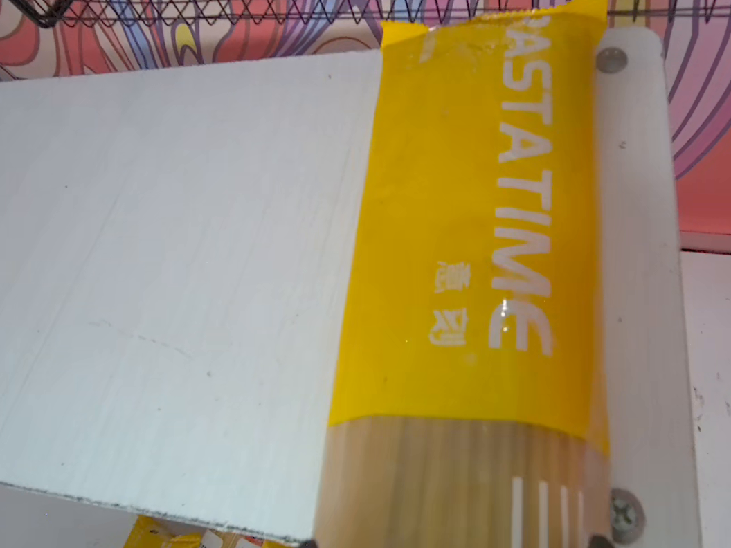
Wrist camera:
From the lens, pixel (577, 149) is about 14 centimetres away.
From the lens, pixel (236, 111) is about 24 centimetres away.
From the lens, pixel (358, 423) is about 12 centimetres away.
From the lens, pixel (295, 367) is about 17 centimetres away.
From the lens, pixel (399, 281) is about 13 centimetres away.
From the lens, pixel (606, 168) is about 16 centimetres away.
